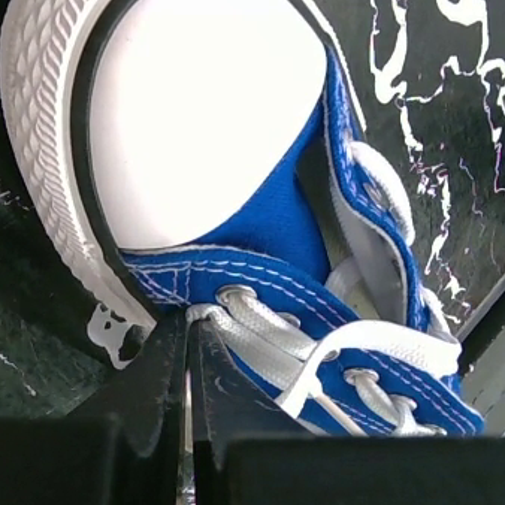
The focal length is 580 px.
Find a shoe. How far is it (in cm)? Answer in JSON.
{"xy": [202, 172], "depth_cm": 11.9}
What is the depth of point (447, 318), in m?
0.31
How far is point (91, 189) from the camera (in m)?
0.12
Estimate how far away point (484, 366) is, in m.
0.37
